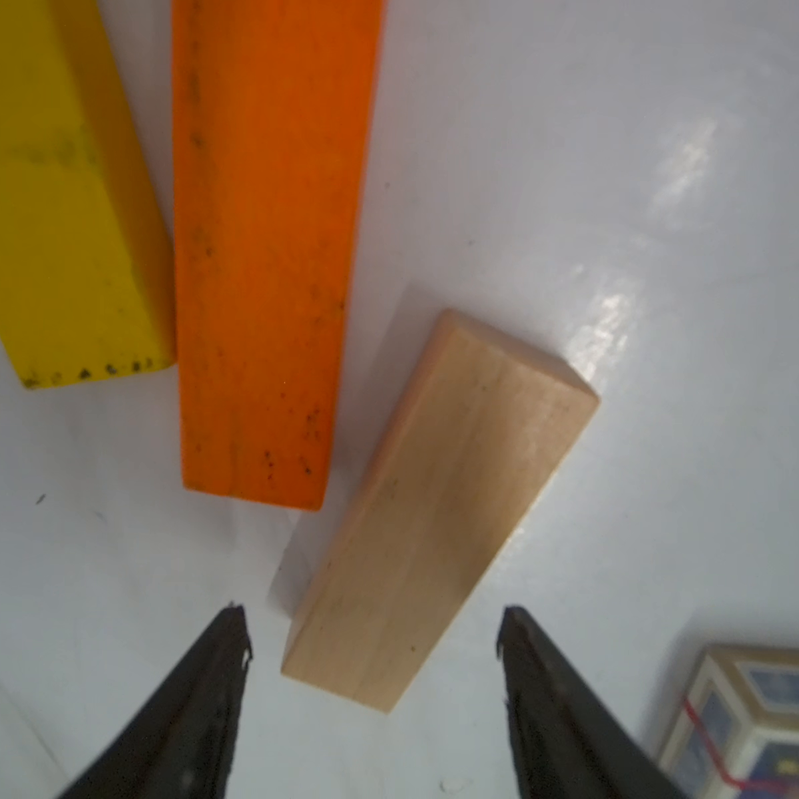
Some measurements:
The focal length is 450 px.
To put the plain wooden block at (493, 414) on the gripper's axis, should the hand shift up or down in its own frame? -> up
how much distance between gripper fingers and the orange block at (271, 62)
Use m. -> 0.099 metres
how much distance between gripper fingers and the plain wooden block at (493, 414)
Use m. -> 0.053 metres
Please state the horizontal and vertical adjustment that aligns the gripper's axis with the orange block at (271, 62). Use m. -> 0.014 metres to the left; 0.097 metres up
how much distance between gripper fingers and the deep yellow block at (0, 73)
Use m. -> 0.111 metres
